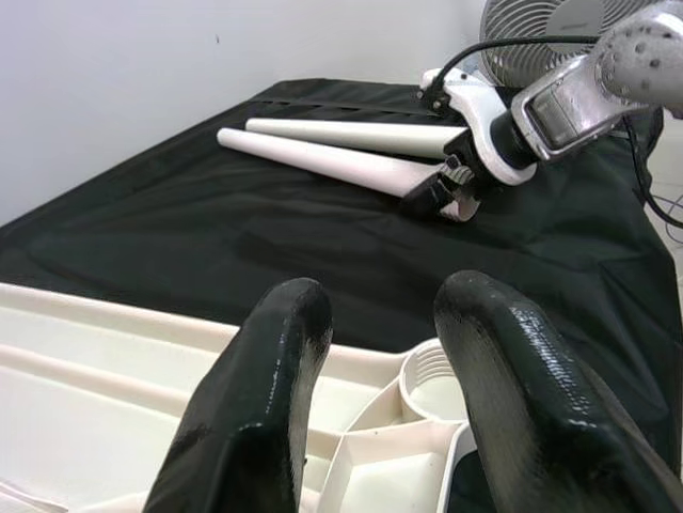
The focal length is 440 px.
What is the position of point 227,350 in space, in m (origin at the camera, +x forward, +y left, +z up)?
(0.071, 0.019, -0.016)

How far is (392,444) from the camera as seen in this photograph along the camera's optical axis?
227 millimetres

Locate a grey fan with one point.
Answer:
(533, 27)

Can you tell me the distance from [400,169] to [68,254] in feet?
1.204

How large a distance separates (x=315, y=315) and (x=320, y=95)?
786mm

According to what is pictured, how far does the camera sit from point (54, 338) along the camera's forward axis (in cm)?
35.8

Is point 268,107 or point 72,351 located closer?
point 72,351

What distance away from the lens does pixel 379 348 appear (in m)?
0.304

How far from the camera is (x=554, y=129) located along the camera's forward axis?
318 mm

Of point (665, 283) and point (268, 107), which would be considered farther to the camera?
point (268, 107)

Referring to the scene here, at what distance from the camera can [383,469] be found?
22.7cm

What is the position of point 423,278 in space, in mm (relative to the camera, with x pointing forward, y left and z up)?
(363, -66, -19)

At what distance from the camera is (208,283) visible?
0.392 m

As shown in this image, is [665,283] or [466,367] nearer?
[466,367]

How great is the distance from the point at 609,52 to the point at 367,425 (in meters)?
0.279

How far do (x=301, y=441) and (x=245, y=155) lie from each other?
60.1cm

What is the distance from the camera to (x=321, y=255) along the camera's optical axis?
1.336ft

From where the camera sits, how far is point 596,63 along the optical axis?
0.962 ft
